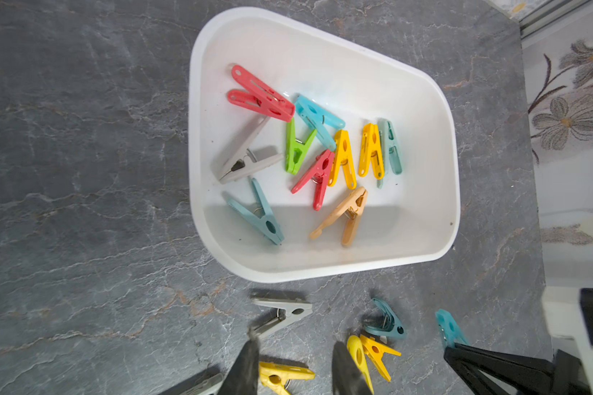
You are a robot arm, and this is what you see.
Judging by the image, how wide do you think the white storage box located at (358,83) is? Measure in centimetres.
About 16.2 cm across.
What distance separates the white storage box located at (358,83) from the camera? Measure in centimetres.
The depth is 22.4 cm.
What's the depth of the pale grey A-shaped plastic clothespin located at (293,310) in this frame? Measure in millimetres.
Roughly 207 mm.
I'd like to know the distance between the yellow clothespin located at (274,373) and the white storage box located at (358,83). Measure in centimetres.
approx 24.8 cm
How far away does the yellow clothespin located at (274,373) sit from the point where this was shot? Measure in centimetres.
It's 19.6 cm away.
